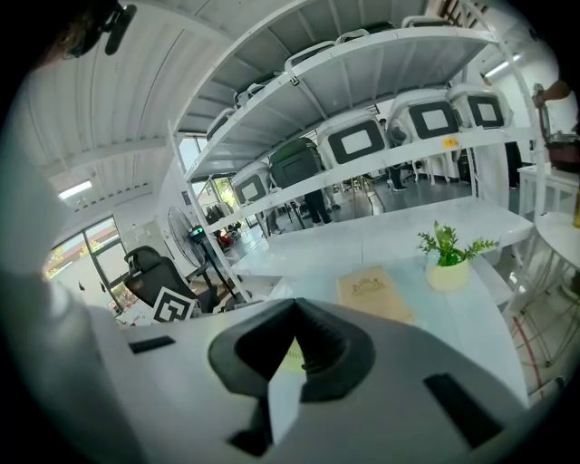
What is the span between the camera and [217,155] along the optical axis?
30.20 inches

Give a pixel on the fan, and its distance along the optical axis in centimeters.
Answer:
[184,237], 129.5 centimeters

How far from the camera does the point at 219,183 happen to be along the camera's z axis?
443.6 centimetres

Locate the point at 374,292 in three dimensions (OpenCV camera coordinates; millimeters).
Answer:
(215, 169, 319)

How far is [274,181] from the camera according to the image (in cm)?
77.1

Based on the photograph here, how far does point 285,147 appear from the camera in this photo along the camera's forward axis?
698 millimetres

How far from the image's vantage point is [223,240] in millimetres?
3978

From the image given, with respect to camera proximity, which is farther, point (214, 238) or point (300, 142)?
point (214, 238)

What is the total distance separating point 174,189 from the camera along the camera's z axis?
318.4 cm

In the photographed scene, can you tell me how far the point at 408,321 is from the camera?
0.674ft

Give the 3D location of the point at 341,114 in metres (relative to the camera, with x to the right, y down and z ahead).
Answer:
(0.219, -0.545, 0.514)

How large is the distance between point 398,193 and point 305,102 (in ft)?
9.867

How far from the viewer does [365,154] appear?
52.6cm

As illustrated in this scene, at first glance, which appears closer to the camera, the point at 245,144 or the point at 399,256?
the point at 399,256

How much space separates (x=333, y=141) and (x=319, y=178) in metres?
0.251

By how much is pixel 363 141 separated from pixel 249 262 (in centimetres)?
105.1

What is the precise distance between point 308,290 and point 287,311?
0.440 m

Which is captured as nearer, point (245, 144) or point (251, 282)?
point (245, 144)
